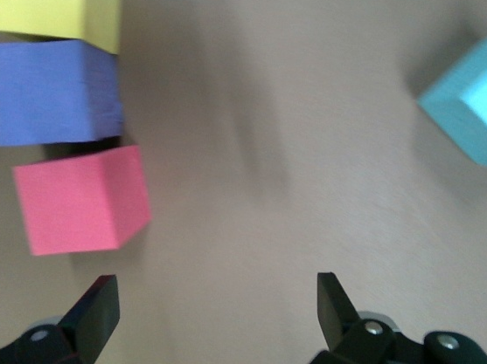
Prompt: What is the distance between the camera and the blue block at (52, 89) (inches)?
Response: 7.9

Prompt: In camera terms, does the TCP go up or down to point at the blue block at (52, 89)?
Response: up

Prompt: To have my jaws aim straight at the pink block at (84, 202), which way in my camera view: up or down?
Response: up

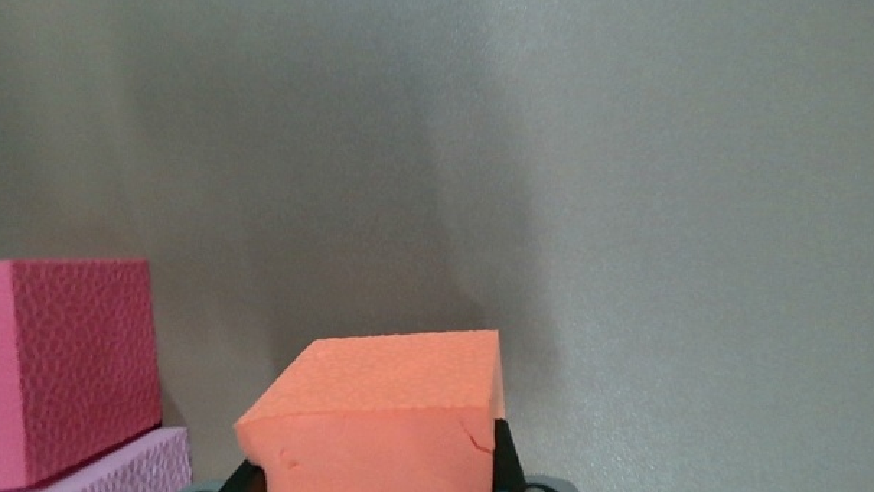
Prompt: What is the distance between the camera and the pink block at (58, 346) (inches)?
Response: 6.2

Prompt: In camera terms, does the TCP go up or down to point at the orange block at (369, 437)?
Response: up

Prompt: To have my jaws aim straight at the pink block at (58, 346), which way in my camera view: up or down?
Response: up

